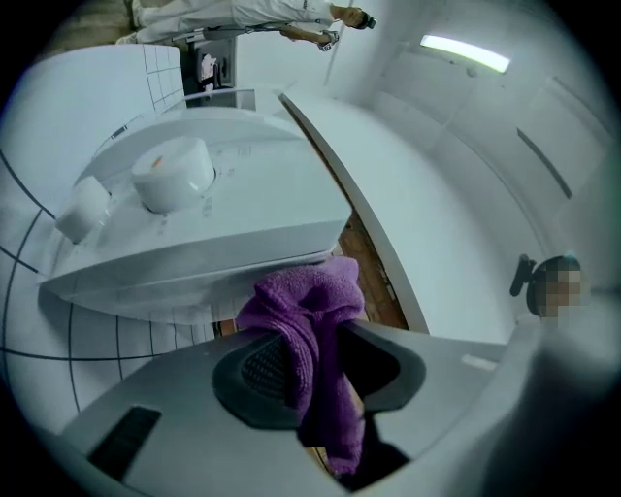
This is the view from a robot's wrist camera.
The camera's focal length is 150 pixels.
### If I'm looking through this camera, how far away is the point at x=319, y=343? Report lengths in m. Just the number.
0.084

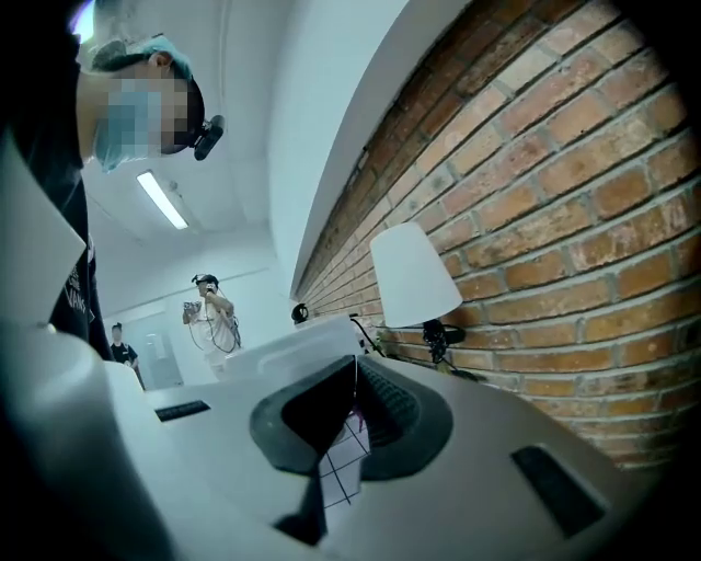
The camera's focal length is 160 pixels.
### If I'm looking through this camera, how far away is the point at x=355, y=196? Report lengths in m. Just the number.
0.592

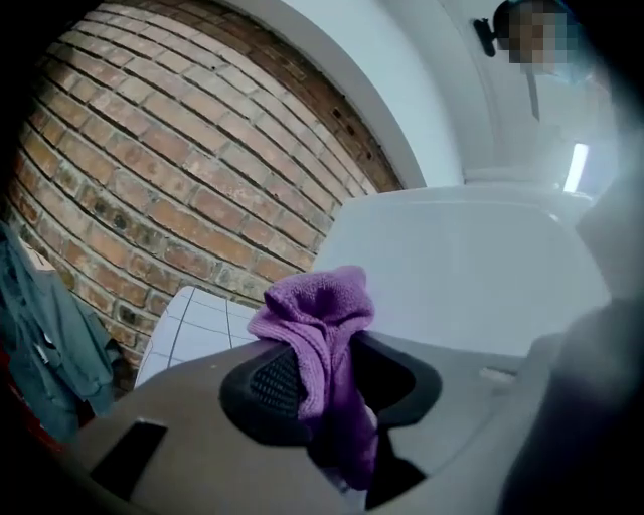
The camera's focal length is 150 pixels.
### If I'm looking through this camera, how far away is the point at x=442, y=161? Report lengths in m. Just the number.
0.710

